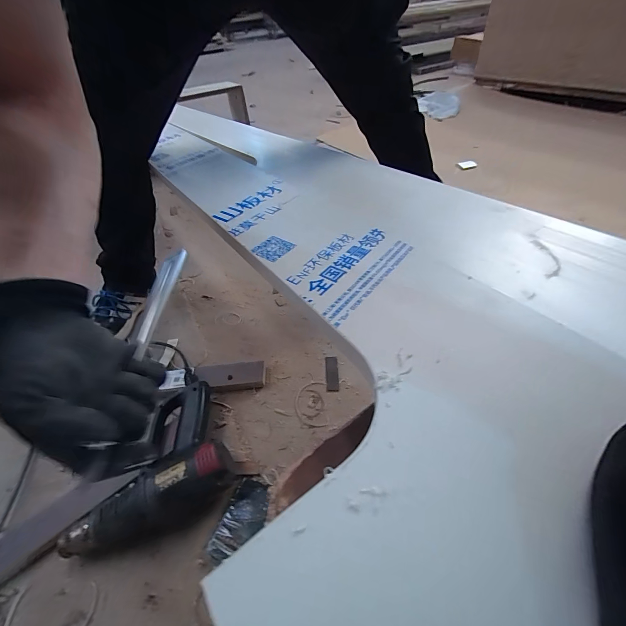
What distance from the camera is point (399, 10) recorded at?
19.48 inches

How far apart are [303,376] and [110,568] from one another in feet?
1.222

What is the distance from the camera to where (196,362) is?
0.612 meters

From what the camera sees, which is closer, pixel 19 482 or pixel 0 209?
pixel 0 209

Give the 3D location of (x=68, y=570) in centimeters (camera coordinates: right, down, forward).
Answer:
(-31.7, 33.4, 39.2)

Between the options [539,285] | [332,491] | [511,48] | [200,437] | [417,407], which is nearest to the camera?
[332,491]

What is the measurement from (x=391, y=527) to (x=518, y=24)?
2403 millimetres

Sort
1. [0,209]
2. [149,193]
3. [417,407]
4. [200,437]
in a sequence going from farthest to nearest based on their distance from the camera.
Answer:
[149,193] > [200,437] > [0,209] > [417,407]

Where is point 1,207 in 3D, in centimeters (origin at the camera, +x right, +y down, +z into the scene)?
(-22.1, -7.5, 21.5)

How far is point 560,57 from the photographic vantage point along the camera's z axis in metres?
1.495

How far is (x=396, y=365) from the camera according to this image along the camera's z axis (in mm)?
191

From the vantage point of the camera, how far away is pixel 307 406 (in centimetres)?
53.5

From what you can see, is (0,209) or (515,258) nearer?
(0,209)

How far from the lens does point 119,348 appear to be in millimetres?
243

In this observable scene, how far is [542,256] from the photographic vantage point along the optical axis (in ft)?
0.947

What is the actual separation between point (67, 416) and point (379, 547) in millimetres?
194

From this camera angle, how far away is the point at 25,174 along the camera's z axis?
0.733 ft

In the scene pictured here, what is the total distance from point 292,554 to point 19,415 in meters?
0.173

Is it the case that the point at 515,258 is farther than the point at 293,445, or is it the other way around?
the point at 293,445

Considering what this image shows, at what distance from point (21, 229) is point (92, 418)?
0.150 m

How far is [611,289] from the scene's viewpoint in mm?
248

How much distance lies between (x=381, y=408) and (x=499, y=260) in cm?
20.9

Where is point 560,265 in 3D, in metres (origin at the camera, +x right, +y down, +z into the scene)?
(0.226, -0.043, 0.276)
